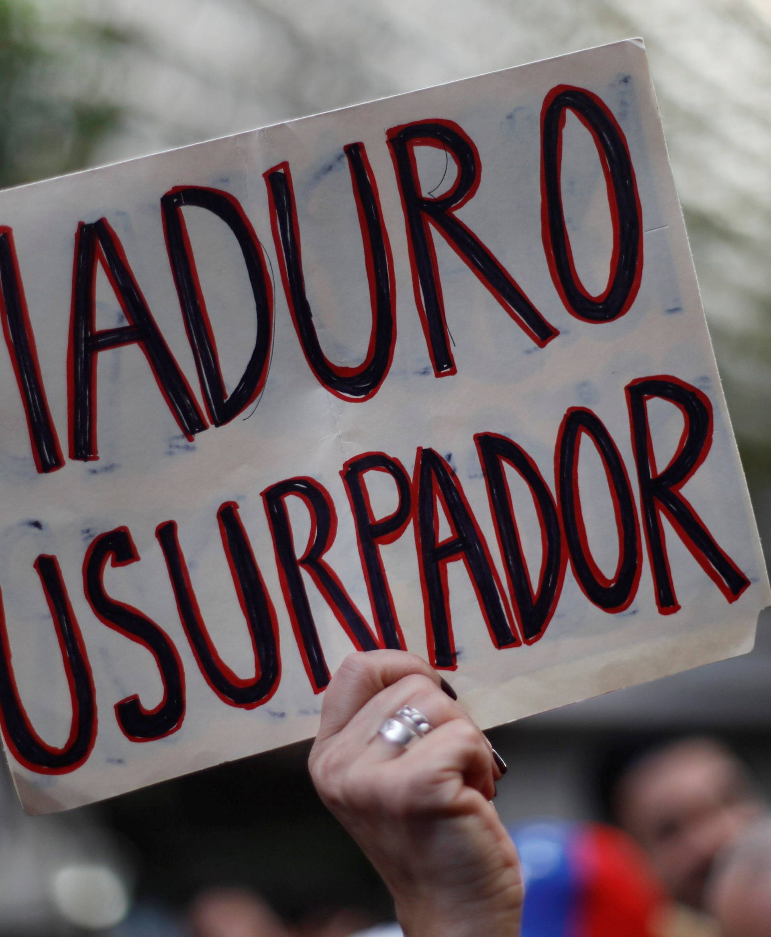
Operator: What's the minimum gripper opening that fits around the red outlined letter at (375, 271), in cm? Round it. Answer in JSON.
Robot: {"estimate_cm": 5}
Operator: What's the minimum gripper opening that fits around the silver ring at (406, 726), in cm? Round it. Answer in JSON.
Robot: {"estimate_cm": 2}
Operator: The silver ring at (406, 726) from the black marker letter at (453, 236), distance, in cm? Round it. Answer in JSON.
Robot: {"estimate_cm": 21}
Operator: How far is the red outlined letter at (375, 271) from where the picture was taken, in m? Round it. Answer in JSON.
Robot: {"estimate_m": 0.57}
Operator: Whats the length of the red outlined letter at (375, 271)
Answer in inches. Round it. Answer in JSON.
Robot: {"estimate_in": 4}
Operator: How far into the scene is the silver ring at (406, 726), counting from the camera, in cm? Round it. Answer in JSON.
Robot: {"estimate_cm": 51}
